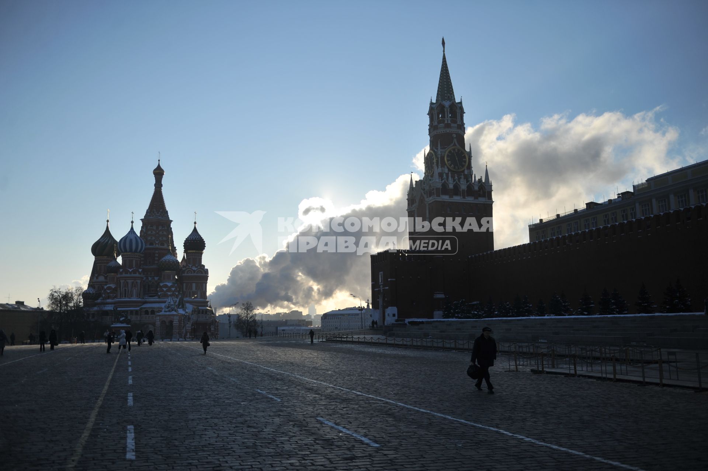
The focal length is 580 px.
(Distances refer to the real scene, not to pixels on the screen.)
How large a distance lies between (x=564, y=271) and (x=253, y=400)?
4360 centimetres

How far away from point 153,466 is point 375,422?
3.47 m

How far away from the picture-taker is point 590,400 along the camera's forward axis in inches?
417

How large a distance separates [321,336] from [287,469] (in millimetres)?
54663

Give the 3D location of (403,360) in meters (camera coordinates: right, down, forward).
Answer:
(1.90, 4.83, 22.50)

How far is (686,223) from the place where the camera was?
38562mm

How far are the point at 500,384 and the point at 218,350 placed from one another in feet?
72.9

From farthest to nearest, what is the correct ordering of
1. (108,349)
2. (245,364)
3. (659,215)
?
(659,215) > (108,349) > (245,364)

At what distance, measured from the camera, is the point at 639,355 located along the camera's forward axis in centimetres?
1978

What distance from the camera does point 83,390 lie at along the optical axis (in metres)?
12.8

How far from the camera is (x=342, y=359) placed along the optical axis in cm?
2350

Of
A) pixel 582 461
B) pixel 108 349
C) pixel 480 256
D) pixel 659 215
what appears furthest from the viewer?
pixel 480 256

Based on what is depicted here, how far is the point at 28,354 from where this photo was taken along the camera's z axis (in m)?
30.4

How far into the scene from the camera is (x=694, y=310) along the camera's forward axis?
1387 inches

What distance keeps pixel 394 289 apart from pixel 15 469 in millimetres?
62801

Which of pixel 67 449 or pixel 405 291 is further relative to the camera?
pixel 405 291

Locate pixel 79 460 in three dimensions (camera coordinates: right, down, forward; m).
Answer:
(-2.93, 2.40, 6.21)

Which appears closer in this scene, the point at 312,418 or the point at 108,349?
the point at 312,418

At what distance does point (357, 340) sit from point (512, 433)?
37914 mm

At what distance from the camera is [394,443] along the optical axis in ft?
22.8

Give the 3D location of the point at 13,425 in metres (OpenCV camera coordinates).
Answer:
(-4.86, 2.71, 8.33)

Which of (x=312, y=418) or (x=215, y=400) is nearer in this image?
(x=312, y=418)

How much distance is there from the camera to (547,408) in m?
9.74
